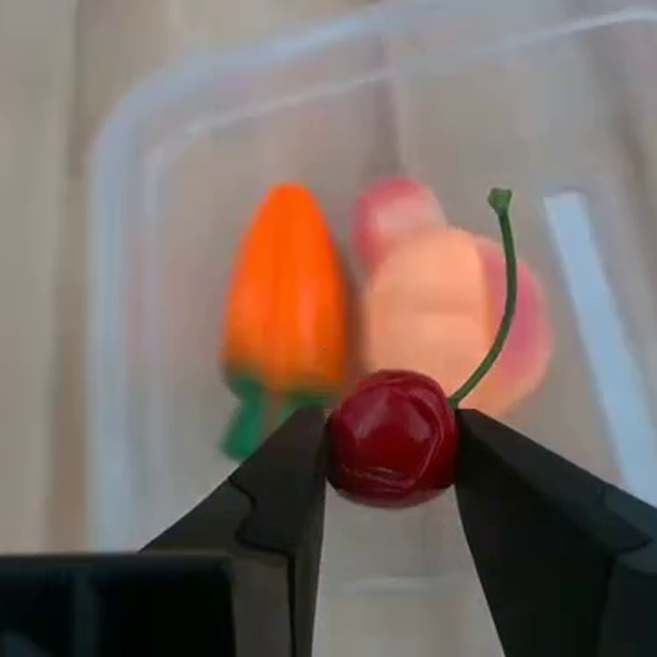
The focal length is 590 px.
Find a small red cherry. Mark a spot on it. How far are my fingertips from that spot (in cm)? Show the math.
Where the fingertips would meet: at (379, 432), depth ≈ 10.9 cm
Small red cherry: at (393, 420), depth ≈ 9.9 cm
Forward = object depth - fingertip depth = 9.9 - 10.9 = -1.0 cm
Right of the fingertips ≈ 0.1 cm
Down from the fingertips ≈ -0.4 cm
Straight-line distance = sqrt(forward^2 + right^2 + down^2) = sqrt((-1.0)^2 + 0.1^2 + (-0.4)^2) = 1.1 cm
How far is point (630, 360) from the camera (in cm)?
17.7
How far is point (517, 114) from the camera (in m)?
0.206
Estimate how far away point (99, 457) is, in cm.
21.1
